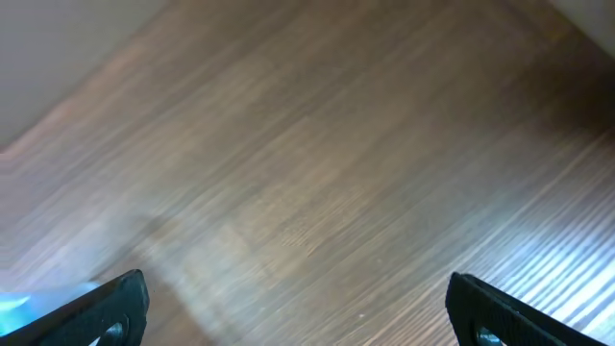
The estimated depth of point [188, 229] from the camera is 15.6 inches.
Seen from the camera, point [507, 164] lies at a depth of 14.8 inches.
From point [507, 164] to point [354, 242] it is 8.3 inches.
